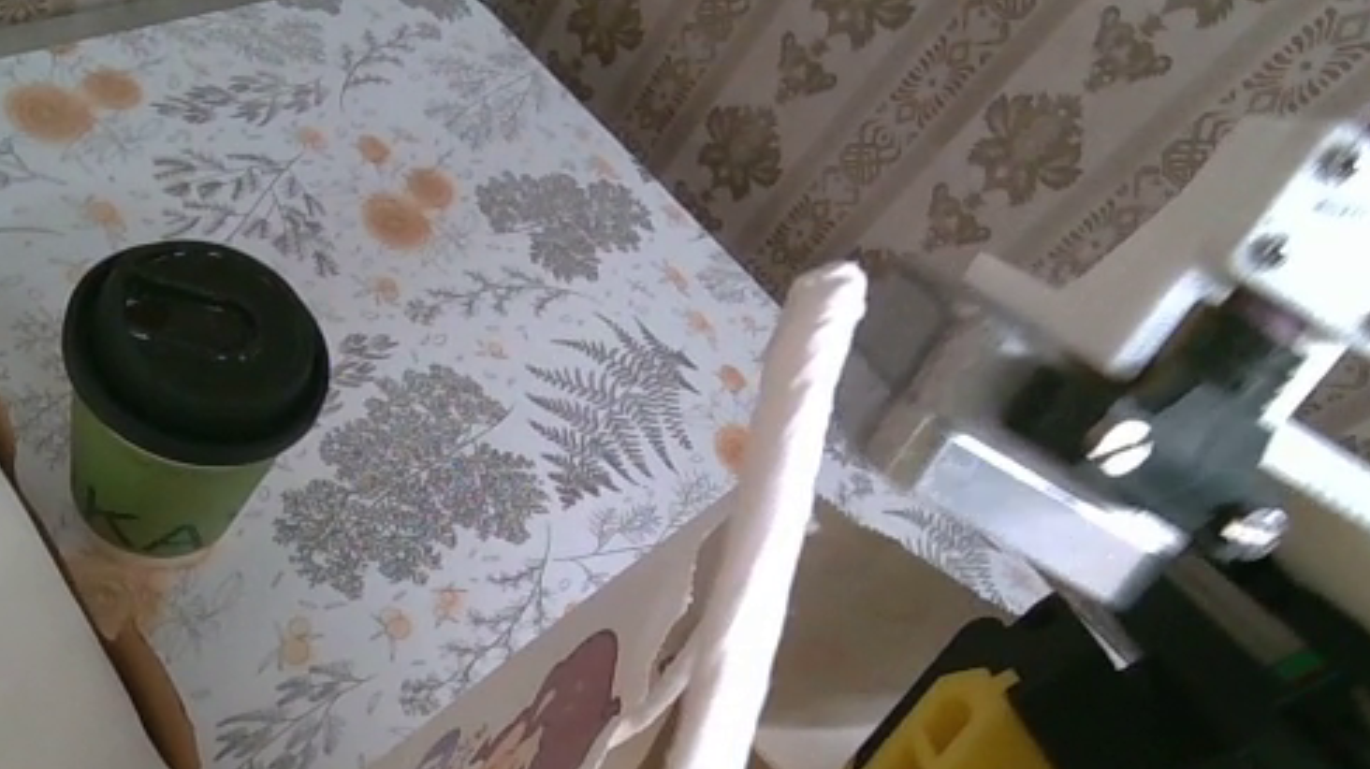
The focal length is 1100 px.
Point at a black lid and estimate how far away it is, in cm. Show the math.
Position in the image: (197, 352)
Endpoints: (65, 353), (327, 353)
Size in pixels = 327 - 65 = 262 px
Actual size: about 8.6 cm
Distance from the camera = focal length * actual size / size in pixels = 1100 * 8.6 / 262 = 36.1 cm
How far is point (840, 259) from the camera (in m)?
0.768
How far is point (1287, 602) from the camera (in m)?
0.147
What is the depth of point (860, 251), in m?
0.756
